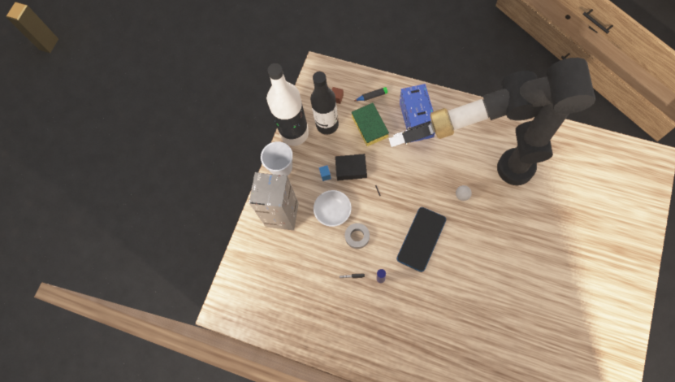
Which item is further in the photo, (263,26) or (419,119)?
(263,26)

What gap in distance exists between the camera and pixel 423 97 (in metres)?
1.305

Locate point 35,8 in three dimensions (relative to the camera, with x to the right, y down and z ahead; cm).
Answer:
(-137.4, -82.9, 238.7)

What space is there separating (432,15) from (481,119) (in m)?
1.340

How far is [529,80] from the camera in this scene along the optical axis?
3.333ft

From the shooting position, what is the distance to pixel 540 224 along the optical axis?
125.8cm

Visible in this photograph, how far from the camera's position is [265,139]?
6.889 ft

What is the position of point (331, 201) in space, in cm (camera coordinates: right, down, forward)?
(-1.6, 2.5, 130.4)

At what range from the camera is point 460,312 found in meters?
1.202

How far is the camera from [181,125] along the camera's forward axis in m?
2.143

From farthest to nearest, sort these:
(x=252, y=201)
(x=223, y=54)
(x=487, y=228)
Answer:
(x=223, y=54), (x=487, y=228), (x=252, y=201)

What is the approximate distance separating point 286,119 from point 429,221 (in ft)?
1.373

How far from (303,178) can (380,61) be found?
3.372ft

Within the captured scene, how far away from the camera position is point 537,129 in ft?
3.489

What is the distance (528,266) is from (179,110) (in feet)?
5.021

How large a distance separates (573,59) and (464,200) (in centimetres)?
44.6

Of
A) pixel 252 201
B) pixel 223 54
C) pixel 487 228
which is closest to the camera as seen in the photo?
pixel 252 201

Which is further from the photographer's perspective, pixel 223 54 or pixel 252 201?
pixel 223 54

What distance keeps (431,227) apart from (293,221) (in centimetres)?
33.2

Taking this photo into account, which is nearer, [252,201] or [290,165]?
[252,201]

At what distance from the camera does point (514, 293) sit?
1.209 metres

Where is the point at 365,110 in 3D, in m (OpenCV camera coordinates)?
(0.071, -0.208, 1.356)

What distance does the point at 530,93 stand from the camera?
38.90 inches
